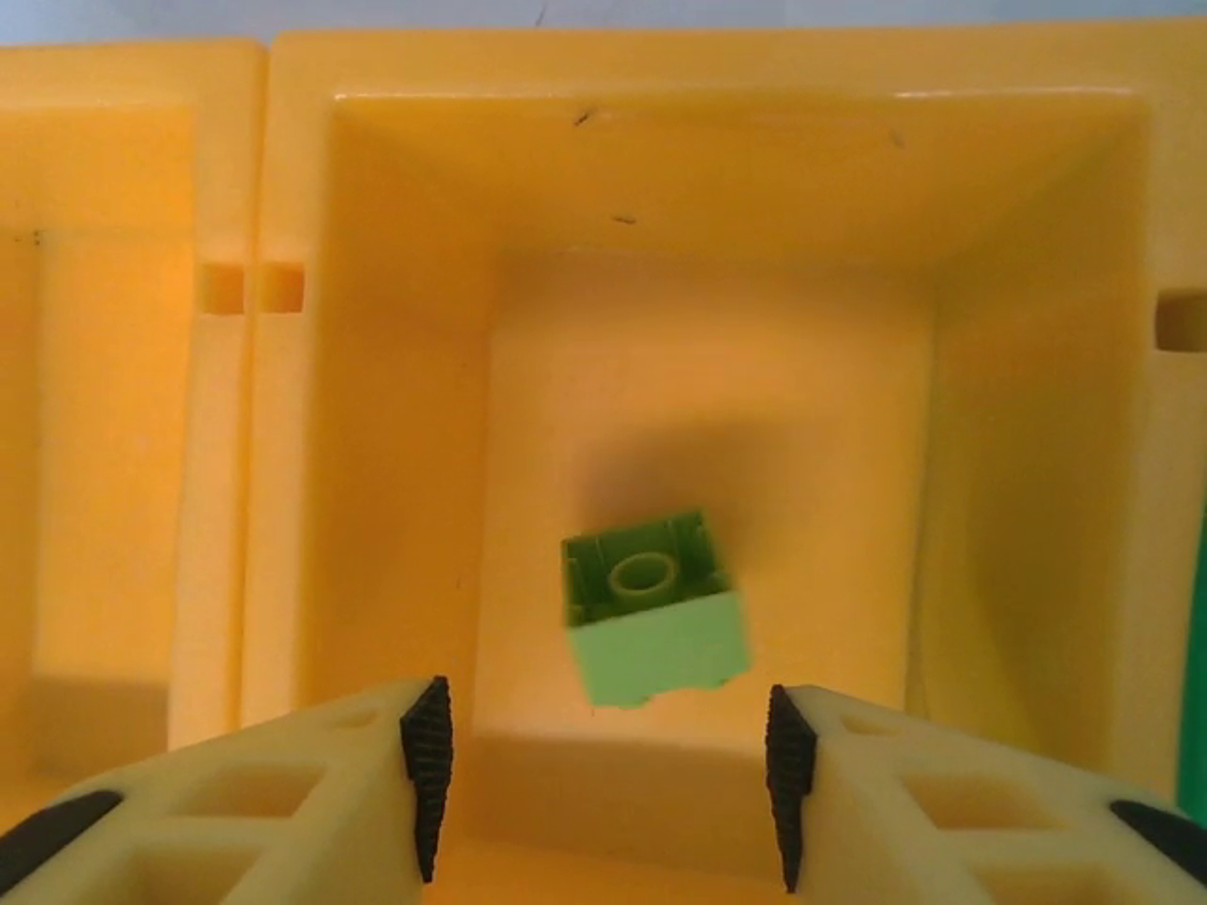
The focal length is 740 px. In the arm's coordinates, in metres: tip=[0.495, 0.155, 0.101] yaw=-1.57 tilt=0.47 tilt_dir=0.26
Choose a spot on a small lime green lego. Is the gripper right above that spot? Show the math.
Small lime green lego: at (651, 602)
Going straight down, the gripper lands at: (637, 639)
Offset right in the picture ≈ 0.002 m
Offset up in the picture ≈ 0.005 m
Picture right, in the arm's axes = (cos(yaw), sin(yaw)) = (cos(-1.57), sin(-1.57)) = (0.001, -1.000)
Picture up, in the arm's axes = (-sin(yaw), cos(yaw)) = (1.000, 0.001)
Move = offset right × picture right + offset up × picture up = 0.002 × (0.001, -1.000) + 0.005 × (1.000, 0.001) = (0.005, -0.002) m
Target = tip + move = (0.495, 0.155) + (0.005, -0.002) = (0.500, 0.153) m
Distance to move = √(0.005² + (-0.002)²) = 0.005 m
Lined up (within 0.02 m)? 0.005 < 0.02, so yes
